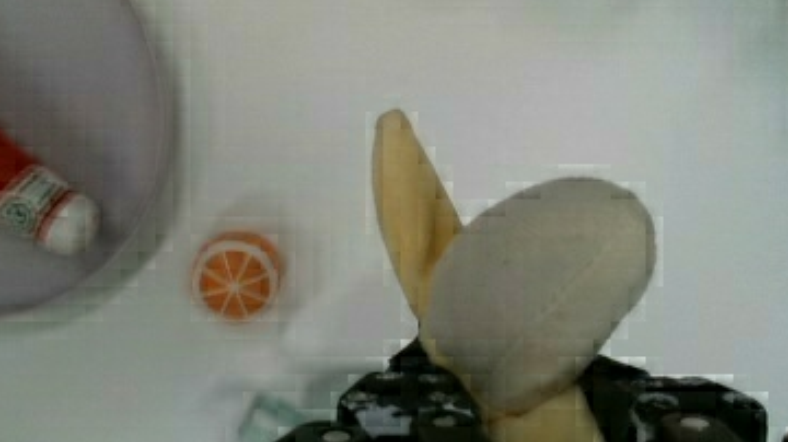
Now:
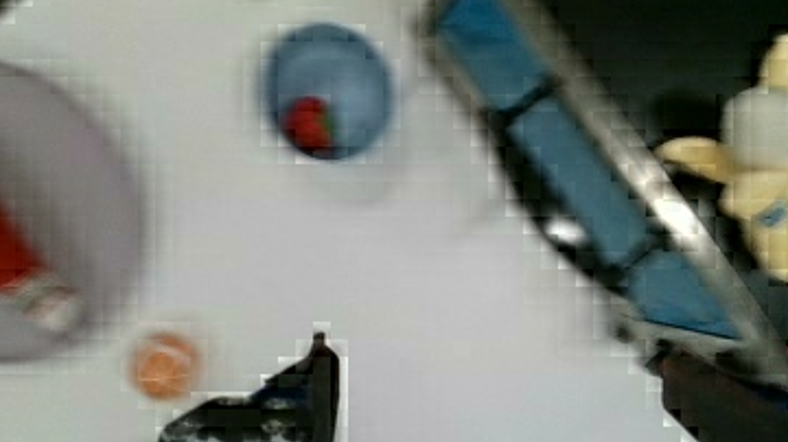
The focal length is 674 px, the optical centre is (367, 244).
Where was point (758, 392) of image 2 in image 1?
on the gripper
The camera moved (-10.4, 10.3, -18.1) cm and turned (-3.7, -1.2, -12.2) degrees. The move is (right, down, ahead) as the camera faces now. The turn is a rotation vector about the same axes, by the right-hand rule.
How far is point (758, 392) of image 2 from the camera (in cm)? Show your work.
In image 1: it moves with the camera, so can't triangulate
Depth by eye ≈ 13.6 cm
